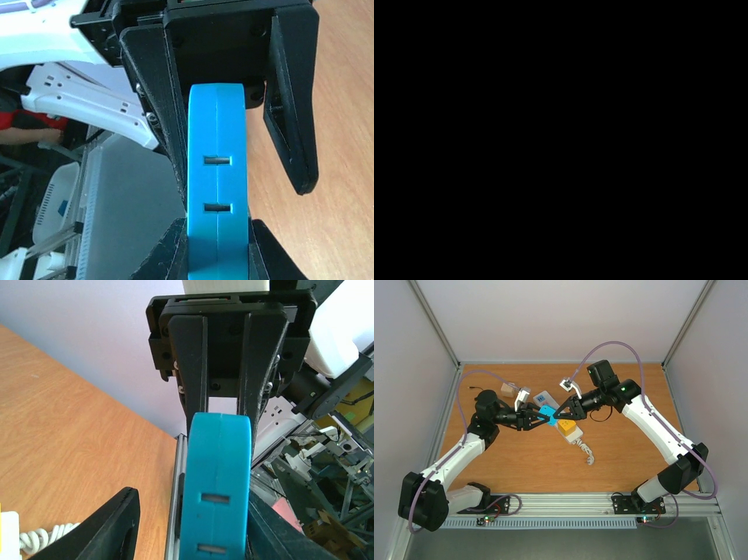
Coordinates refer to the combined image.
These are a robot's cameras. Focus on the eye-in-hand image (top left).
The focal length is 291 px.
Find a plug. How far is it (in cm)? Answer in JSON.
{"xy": [216, 199], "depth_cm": 7.7}
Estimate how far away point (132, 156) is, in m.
0.782
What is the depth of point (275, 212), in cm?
44.2
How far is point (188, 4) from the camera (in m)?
0.134
